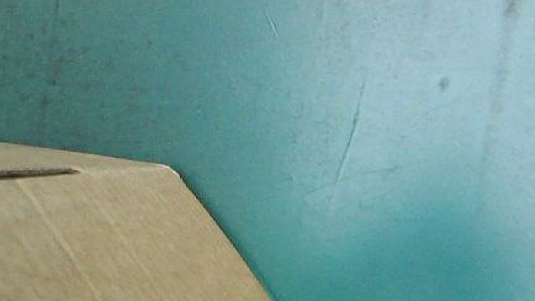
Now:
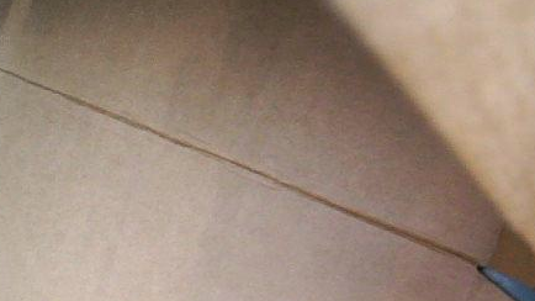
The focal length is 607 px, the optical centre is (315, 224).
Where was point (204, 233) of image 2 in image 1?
out of view
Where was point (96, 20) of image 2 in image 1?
out of view
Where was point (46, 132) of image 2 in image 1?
out of view
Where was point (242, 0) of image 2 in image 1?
out of view
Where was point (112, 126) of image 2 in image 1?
out of view
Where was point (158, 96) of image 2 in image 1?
out of view
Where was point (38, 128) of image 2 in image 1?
out of view
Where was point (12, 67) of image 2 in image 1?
out of view
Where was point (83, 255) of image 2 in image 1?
out of view
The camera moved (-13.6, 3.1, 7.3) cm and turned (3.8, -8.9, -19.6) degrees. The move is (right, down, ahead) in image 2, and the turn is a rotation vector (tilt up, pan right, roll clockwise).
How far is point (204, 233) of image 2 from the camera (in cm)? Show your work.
Match in image 1: out of view, so can't triangulate
Depth ≈ 25.6 cm
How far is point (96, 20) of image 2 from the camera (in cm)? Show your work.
Match in image 1: out of view, so can't triangulate
Depth ≈ 28.6 cm
